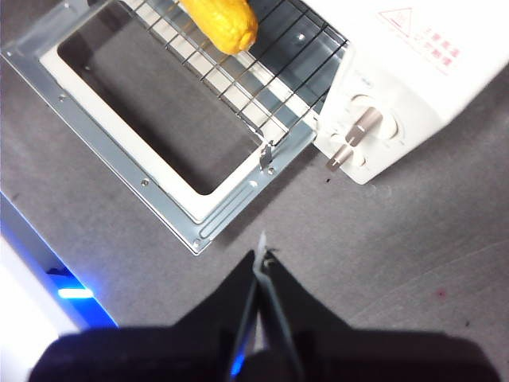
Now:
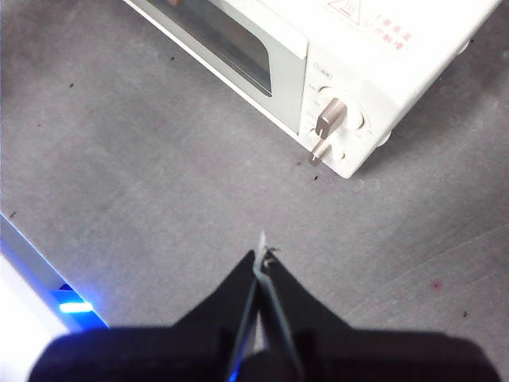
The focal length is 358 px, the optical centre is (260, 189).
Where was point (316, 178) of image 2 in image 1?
[328, 181]
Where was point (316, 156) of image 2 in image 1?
[337, 161]
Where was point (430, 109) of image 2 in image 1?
hidden
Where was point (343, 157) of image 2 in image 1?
[364, 163]
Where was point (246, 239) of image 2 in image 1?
[254, 236]
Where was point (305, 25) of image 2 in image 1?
[354, 31]
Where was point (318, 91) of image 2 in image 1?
[352, 99]
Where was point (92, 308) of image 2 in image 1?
[93, 295]
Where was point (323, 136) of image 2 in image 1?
[353, 143]
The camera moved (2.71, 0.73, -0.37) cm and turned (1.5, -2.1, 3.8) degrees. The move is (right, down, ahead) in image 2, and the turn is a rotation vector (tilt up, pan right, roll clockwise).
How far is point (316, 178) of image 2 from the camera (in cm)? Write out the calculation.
Match in image 1: (328, 181)
Lens distortion: small
Without the rotation = (328, 181) rotated by (-1.5, 2.1, -3.8) degrees = (341, 185)
Shift in x = 341 - 316 = 25 px
Pixels from centre = 341 - 260 = 81 px
Depth = (focal length × move right - pixels from centre × move ahead) / shift = (358 × 2.71 - 81 × (-0.37)) / 25 = (970.18 - (-29.97)) / 25 = 1000.15 / 25 = 40.0 cm
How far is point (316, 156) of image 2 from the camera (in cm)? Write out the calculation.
Match in image 1: (337, 161)
Lens distortion: small
Without the rotation = (337, 161) rotated by (-1.5, 2.1, -3.8) degrees = (349, 165)
Shift in x = 349 - 316 = 33 px
Pixels from centre = 349 - 260 = 89 px
Depth = (focal length × move right - pixels from centre × move ahead) / shift = (358 × 2.71 - 89 × (-0.37)) / 33 = (970.18 - (-32.93)) / 33 = 1003.11 / 33 = 30.4 cm
